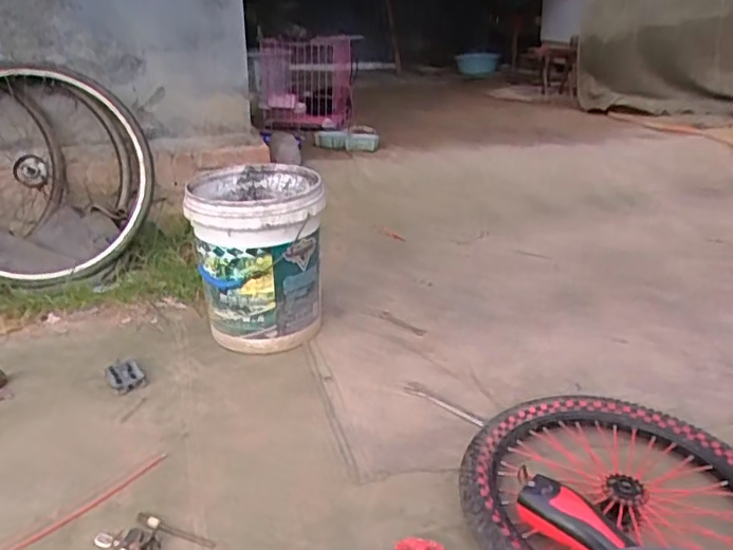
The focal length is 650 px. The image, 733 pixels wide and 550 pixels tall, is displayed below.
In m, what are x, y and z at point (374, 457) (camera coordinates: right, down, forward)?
(0.015, 0.326, 1.154)

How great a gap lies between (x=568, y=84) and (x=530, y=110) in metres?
0.175

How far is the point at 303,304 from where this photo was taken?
1.502 m

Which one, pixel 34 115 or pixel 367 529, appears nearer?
pixel 367 529

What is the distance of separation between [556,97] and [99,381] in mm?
2040

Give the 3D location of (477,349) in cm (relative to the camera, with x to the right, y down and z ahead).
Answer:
(25.0, 16.8, 145.1)

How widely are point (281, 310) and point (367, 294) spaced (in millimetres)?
328

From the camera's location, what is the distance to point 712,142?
7.146 feet

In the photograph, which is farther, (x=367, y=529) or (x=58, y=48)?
(x=58, y=48)

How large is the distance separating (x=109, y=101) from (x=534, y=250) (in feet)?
4.433

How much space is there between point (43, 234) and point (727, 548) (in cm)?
180.0

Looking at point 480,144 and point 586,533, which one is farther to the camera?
point 480,144

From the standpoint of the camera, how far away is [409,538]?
95.2 centimetres

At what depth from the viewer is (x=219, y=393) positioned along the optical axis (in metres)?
1.366

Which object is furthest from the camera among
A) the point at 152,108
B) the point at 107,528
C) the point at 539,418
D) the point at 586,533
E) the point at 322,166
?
the point at 322,166

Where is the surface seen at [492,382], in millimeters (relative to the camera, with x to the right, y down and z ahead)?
(268, 228, 1372)

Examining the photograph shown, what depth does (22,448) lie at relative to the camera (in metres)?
1.158

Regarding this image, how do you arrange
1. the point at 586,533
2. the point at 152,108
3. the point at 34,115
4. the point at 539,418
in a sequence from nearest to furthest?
the point at 586,533 → the point at 539,418 → the point at 34,115 → the point at 152,108

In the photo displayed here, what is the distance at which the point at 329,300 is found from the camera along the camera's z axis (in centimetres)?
170.0

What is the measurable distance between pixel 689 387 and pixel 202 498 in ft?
3.159

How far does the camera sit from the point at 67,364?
4.741 ft

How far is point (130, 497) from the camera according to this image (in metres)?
1.059

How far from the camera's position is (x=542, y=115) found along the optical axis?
257.5 cm
